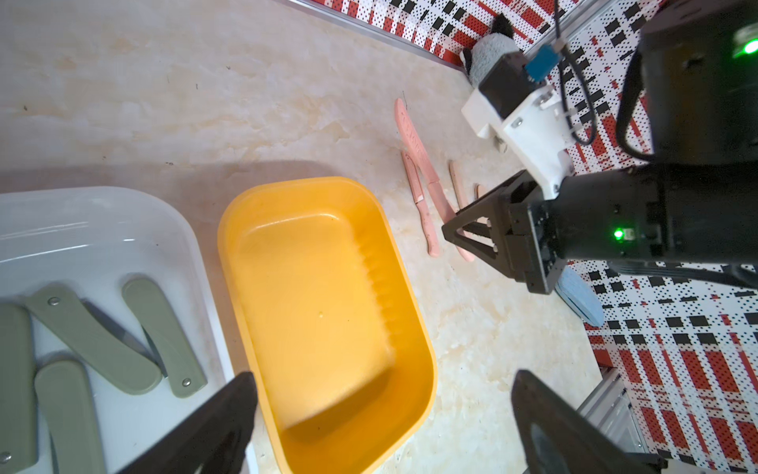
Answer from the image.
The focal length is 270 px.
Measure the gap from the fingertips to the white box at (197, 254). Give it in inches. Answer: roughly 6.9 inches
